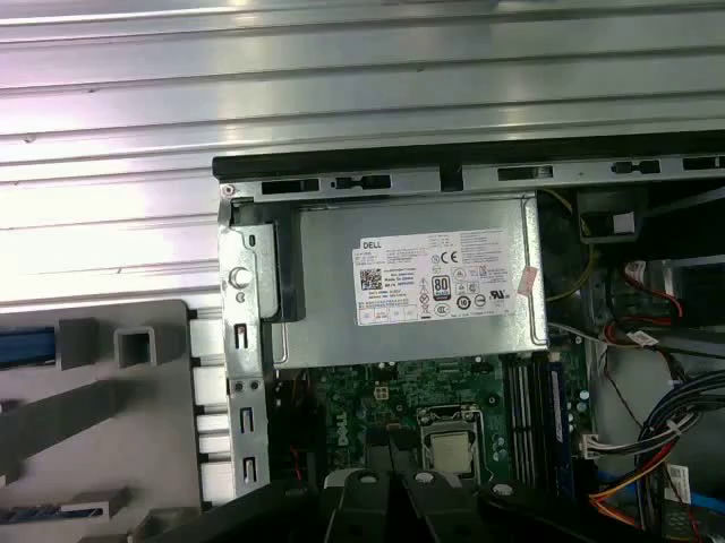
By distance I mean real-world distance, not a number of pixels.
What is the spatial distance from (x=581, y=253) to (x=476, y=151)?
18.3 centimetres

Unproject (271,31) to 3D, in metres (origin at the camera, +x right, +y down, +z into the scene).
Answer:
(-0.077, -0.213, 0.384)

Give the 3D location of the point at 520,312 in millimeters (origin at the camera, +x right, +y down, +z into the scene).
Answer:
(79, 17, 221)

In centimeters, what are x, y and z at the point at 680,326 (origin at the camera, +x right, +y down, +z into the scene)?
(21.0, 3.2, 29.2)

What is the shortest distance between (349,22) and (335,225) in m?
0.257

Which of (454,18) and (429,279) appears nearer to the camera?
(429,279)

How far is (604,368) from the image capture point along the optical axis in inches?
14.60

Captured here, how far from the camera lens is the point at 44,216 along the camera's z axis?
375mm

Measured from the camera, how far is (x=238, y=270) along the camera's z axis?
0.206 m

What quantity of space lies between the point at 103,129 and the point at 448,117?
294 millimetres

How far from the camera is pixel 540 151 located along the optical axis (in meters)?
0.211

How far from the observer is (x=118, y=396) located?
36.4cm

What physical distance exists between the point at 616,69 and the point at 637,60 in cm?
2.0

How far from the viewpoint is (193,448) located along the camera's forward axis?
1.193ft

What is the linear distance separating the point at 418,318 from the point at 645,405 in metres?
0.285

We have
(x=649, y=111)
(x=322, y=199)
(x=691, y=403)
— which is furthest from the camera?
(x=649, y=111)

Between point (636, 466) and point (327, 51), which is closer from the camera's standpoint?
point (636, 466)

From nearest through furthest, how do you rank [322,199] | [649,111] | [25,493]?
[322,199], [25,493], [649,111]

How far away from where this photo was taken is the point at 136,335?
13.20 inches

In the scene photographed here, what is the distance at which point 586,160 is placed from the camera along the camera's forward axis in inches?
8.46

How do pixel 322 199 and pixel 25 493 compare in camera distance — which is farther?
pixel 25 493

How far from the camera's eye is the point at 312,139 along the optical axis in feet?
1.248

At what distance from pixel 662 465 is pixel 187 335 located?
0.376 meters
